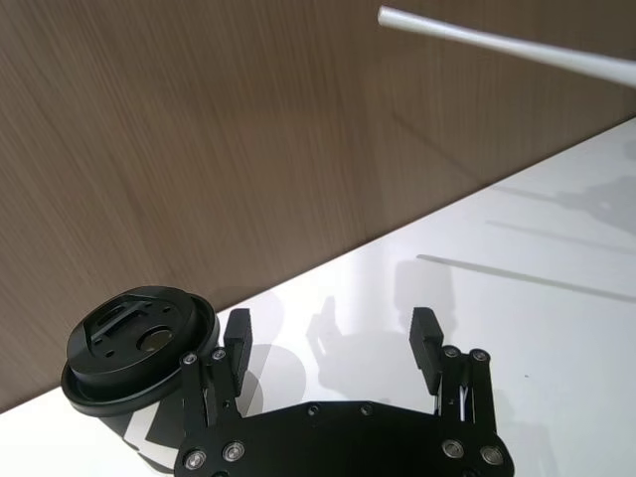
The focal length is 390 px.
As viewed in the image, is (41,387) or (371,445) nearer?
(371,445)

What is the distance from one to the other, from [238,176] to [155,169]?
2.83 inches

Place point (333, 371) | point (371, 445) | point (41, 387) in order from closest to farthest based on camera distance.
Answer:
point (371, 445)
point (333, 371)
point (41, 387)

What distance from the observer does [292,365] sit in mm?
315

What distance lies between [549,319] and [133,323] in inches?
11.71

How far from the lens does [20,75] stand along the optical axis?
0.26 m

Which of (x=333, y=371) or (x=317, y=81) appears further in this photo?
(x=317, y=81)

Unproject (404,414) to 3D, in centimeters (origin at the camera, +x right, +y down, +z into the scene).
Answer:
(2.8, 5.6, 12.4)

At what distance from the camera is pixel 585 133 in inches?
22.24

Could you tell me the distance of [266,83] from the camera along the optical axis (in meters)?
0.34

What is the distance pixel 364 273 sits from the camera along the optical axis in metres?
0.40

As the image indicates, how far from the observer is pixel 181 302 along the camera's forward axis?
0.24m

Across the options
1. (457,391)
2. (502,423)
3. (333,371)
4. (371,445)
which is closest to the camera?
(371,445)

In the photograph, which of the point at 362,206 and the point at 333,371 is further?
the point at 362,206

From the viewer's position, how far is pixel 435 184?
47.2 cm

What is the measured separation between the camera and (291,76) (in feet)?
1.14

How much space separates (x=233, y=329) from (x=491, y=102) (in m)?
0.43

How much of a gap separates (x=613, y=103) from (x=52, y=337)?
75.6 cm

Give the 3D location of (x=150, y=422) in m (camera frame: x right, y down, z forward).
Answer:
(-0.088, 0.096, 0.204)

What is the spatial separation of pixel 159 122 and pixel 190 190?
61 mm

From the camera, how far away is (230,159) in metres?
0.35

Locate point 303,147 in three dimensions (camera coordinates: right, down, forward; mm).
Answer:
(-13, -89, 377)

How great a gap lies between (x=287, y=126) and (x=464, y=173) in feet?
0.81
